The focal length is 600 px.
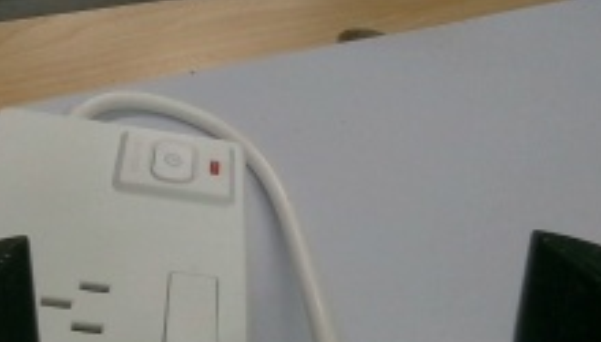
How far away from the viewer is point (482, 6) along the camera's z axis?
478mm

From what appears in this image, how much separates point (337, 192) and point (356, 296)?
5.1cm

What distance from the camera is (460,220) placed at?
0.831 feet

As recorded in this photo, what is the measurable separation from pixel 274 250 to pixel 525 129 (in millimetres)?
169

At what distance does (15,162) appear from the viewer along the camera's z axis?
0.17 metres

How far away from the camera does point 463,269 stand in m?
0.23

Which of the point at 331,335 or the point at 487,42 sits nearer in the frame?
the point at 331,335

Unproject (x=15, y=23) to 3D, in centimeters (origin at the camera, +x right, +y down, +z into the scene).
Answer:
(-15.3, -7.9, 30.7)

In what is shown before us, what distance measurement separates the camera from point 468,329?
0.21 m

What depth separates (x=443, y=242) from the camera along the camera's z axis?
24.1cm

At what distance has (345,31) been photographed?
39.5cm

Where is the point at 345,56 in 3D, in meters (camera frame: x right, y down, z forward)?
(0.022, -0.060, 0.327)

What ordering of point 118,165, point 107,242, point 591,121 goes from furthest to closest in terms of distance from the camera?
point 591,121, point 118,165, point 107,242

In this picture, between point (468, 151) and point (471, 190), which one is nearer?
point (471, 190)

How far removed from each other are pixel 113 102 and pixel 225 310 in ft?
0.38

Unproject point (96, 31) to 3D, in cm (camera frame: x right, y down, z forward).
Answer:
(-11.2, -7.7, 32.1)

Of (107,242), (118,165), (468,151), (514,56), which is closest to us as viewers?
(107,242)

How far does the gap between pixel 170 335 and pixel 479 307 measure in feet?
0.40

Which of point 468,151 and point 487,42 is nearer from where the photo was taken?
point 468,151

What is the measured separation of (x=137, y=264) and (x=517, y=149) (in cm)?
21.1

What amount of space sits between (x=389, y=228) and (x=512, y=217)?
0.06 metres

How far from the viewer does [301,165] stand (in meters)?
0.25

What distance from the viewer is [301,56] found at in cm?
31.5
